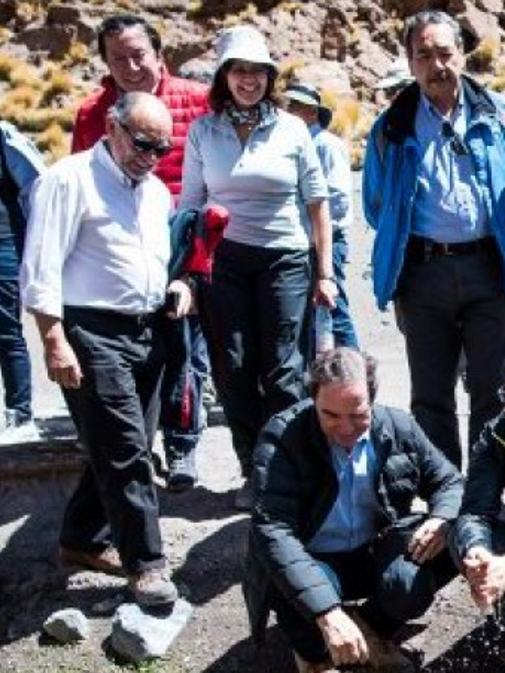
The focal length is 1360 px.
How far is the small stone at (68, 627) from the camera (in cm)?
552.7
